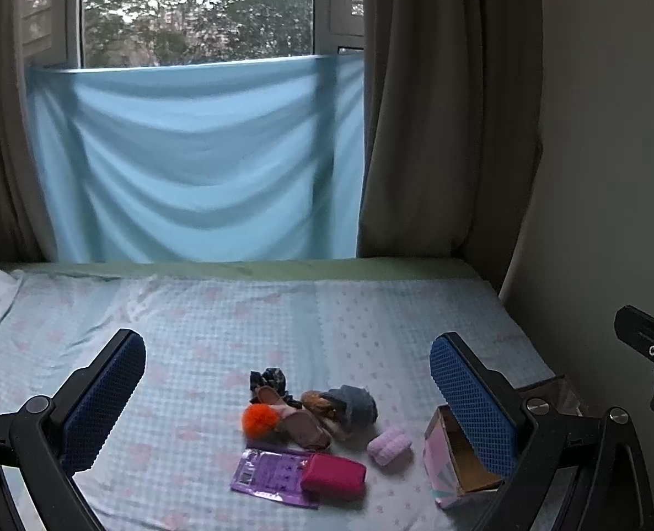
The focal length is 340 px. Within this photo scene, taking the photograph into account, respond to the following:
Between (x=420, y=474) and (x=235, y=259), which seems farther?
(x=235, y=259)

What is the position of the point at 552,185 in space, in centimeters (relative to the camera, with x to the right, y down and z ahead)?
(76.4, -24.7, 92.1)

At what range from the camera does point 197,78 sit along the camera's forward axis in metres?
0.997

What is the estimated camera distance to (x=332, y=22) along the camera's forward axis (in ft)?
3.092

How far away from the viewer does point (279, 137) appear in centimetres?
115.5

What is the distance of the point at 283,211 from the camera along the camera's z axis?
1.301 m

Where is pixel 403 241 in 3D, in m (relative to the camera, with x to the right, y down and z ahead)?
(0.272, -0.081, 1.167)

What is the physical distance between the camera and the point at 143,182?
1.143m

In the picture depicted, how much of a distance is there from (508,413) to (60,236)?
165.0 cm

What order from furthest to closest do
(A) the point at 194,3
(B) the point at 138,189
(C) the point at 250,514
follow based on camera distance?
(B) the point at 138,189, (A) the point at 194,3, (C) the point at 250,514

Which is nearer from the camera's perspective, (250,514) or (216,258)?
(250,514)

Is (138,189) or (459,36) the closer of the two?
(459,36)

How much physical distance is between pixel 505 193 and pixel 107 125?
148.4 cm

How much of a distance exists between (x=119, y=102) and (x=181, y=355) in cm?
94.8

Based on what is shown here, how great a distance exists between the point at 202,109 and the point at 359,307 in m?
0.876

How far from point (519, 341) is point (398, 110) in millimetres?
783

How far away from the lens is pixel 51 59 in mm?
843

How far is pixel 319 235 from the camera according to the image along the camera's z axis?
1379 millimetres

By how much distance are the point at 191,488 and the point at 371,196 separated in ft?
3.148

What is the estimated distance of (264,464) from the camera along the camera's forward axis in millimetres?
587

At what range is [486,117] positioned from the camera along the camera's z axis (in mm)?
927

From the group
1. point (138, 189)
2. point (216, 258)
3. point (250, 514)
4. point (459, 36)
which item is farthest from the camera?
point (216, 258)

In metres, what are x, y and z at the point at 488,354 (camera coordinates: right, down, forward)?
(0.466, 0.257, 0.864)
